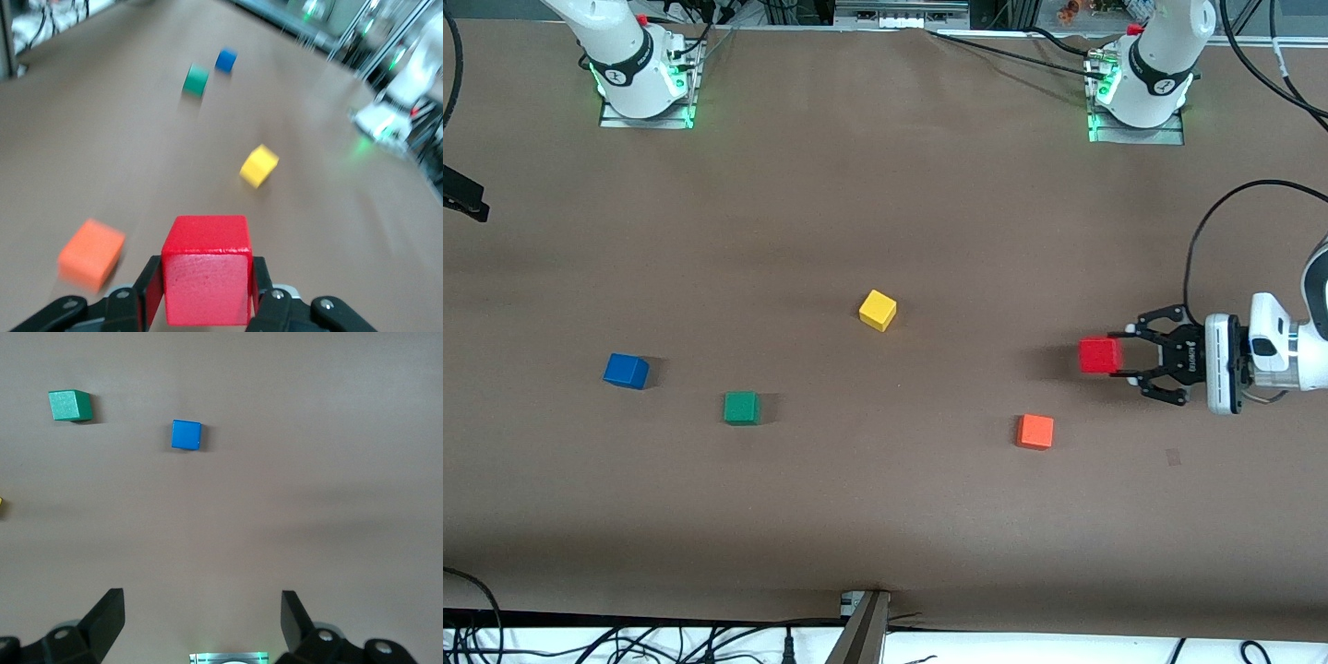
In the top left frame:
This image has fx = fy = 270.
Check whether the width of the green cube at (196, 79) is under 0.02 m. Return a boolean.
False
With the gripper opened to 0.032 m, will the blue cube at (225, 59) fit between the fingers? Return a boolean.
False
Which is more close to camera, the orange cube at (90, 252) or the green cube at (196, 79)? Reply in plain English.
For the orange cube at (90, 252) versus the green cube at (196, 79), closer to the camera is the orange cube.
How long is the green cube at (196, 79) in actual size? Use meters. Reply in plain English.
Tip to tip, the green cube at (196, 79) measures about 0.073 m.
So how far away from us is the red block at (208, 270) in this picture? Use meters. Reply in plain English.
The range from the camera to the red block at (208, 270) is 0.143 m.
